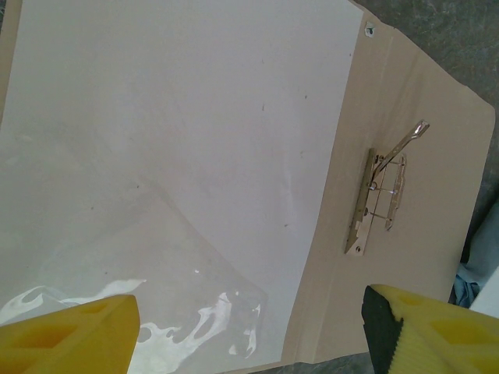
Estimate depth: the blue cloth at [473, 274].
Approx. 374 millimetres
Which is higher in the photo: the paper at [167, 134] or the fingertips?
The paper at [167, 134]
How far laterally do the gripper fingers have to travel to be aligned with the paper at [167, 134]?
Left 50 millimetres
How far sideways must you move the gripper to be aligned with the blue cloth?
Right 276 millimetres
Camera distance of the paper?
Approx. 183 millimetres
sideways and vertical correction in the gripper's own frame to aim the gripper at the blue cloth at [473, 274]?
Right 276 millimetres, then down 187 millimetres
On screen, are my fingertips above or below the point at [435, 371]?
Above
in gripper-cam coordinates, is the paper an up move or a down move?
Up
